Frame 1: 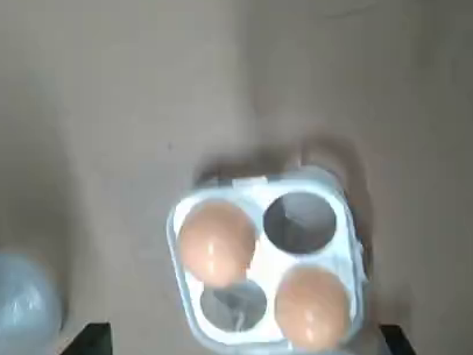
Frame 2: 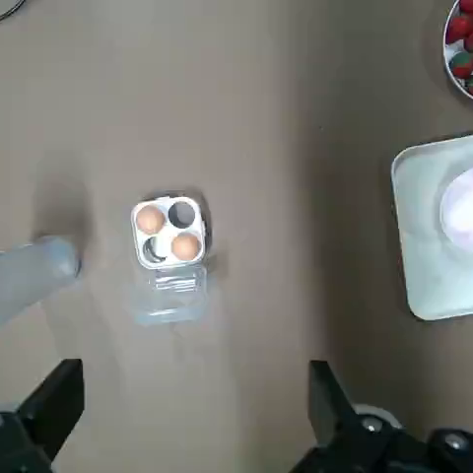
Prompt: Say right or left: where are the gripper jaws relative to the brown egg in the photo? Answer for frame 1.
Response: Left

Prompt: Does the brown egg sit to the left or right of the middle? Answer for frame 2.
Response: Left

